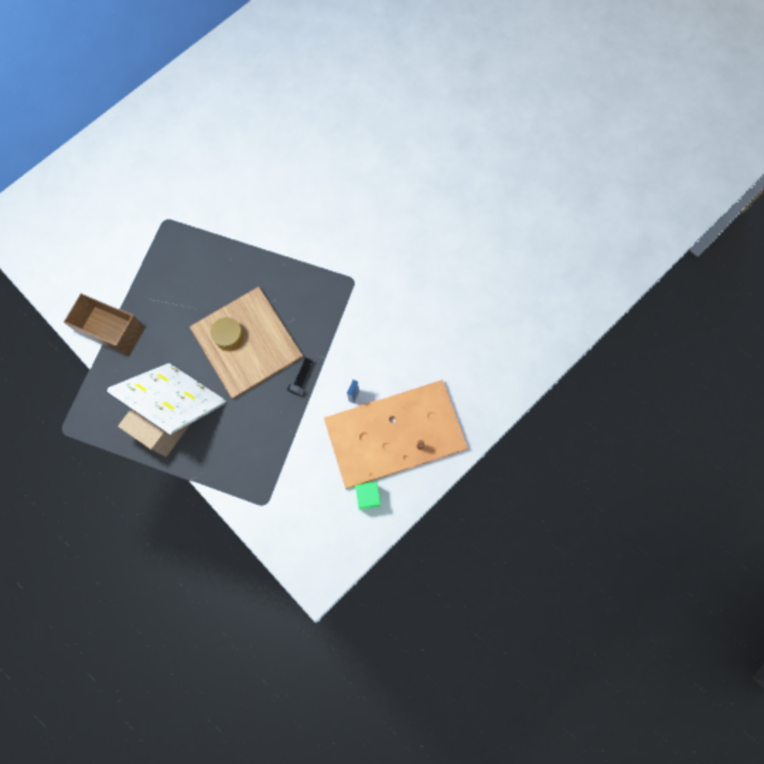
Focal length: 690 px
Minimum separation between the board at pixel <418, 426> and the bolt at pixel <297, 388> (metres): 0.05 m
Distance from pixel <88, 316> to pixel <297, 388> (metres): 0.41 m
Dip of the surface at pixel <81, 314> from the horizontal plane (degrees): 89°
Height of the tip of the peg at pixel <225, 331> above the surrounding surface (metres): 0.03 m
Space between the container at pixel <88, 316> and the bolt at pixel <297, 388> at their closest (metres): 0.29 m
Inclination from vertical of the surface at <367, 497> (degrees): 89°
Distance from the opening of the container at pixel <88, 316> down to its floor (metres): 0.06 m
